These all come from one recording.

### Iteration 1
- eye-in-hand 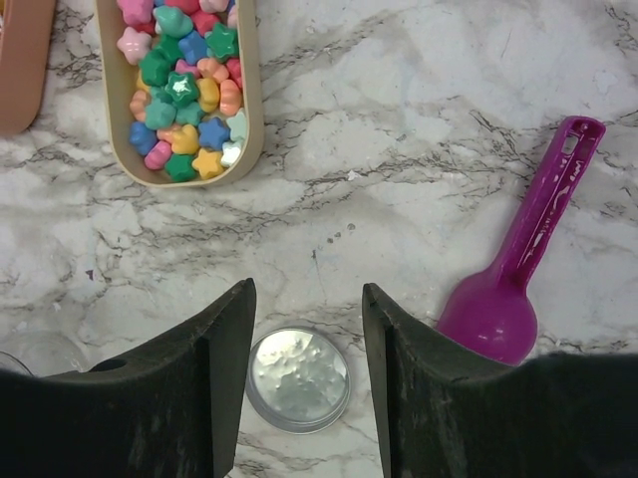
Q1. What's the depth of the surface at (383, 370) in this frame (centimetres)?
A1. 9.6

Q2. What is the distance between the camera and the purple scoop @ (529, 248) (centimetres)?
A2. 25.2

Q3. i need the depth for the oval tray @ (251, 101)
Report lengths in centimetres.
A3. 25.6


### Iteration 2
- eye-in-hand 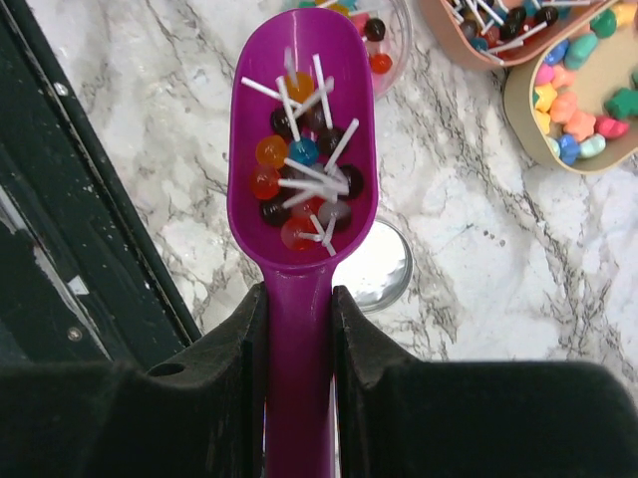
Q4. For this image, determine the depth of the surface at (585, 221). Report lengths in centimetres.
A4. 34.0


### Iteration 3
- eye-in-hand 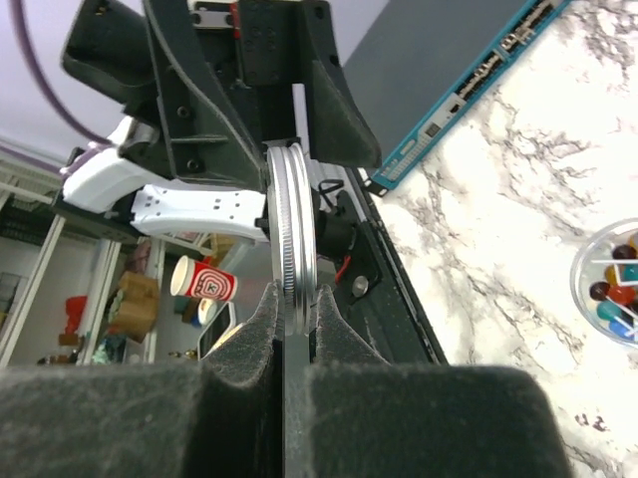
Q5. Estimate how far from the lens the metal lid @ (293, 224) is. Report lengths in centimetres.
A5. 13.7

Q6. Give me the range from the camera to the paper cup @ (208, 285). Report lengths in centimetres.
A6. 85.3

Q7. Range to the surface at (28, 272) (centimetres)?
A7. 218.2

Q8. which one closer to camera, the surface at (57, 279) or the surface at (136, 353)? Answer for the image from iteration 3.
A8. surface at (136, 353)


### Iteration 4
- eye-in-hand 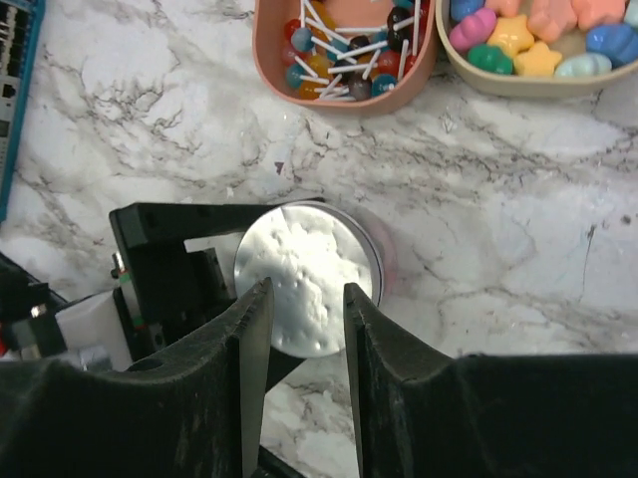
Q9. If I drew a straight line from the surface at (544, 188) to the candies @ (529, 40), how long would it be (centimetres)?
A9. 7.8


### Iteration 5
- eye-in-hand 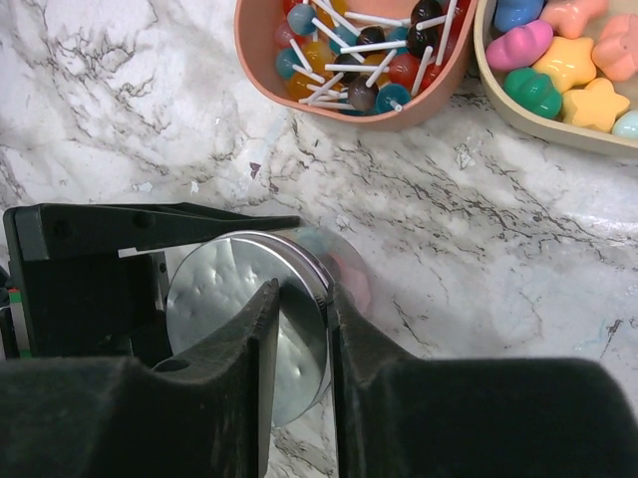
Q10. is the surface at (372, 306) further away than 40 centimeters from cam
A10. nope

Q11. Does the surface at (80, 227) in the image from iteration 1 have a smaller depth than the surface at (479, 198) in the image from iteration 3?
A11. yep

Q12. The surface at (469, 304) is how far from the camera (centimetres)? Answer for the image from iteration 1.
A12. 25.8

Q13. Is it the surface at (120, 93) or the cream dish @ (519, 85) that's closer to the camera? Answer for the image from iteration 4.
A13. cream dish @ (519, 85)

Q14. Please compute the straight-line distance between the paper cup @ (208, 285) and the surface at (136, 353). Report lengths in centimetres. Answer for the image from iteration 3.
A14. 150.9

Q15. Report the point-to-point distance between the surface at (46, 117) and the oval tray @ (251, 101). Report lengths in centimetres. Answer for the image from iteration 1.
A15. 19.4

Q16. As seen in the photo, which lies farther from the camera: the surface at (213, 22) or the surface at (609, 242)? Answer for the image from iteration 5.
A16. surface at (213, 22)

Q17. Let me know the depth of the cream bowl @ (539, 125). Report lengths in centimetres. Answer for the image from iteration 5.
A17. 13.6

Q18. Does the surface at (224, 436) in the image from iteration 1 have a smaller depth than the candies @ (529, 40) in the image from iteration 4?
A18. yep

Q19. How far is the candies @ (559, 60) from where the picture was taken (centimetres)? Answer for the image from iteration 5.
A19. 15.1

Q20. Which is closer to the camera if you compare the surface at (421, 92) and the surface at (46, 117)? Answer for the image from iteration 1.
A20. surface at (421, 92)

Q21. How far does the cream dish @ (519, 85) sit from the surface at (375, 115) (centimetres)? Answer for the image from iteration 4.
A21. 8.6

